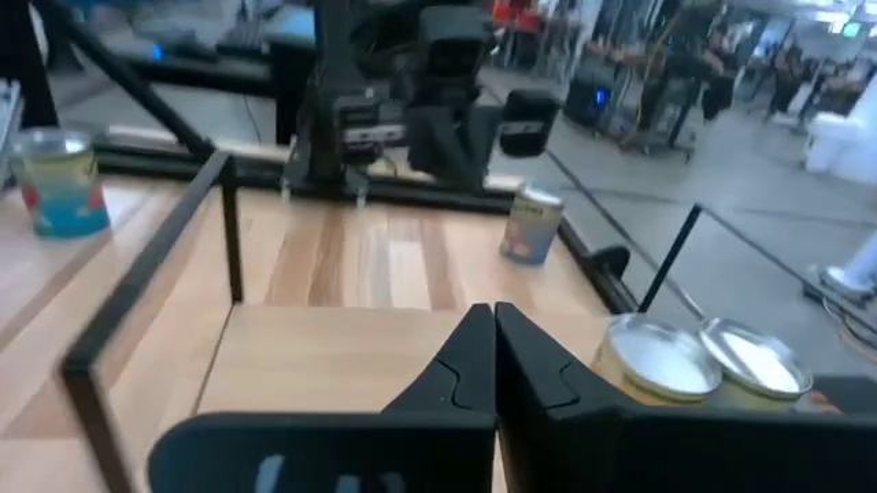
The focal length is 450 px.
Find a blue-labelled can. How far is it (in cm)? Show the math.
Position in the image: (52, 155)
Opposite edges: (46, 129), (70, 238)
Size in pixels = √((70 − 46)² + (238 − 129)²) = 112 px
Real size ≈ 11.4 cm
Distance = focal length × real size ÷ size in pixels = 450 × 11.4 ÷ 112 = 45.8 cm
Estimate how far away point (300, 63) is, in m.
0.933
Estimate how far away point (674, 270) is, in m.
2.640
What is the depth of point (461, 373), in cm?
6.9
